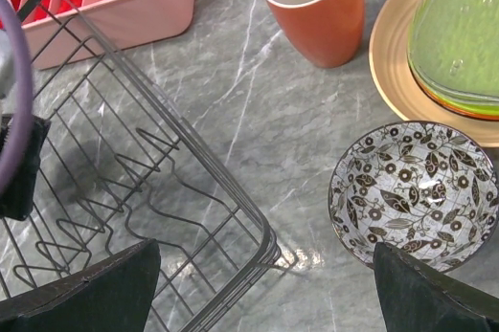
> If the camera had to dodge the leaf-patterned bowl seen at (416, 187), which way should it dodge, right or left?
left
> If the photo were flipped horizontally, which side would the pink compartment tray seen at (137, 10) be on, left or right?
right
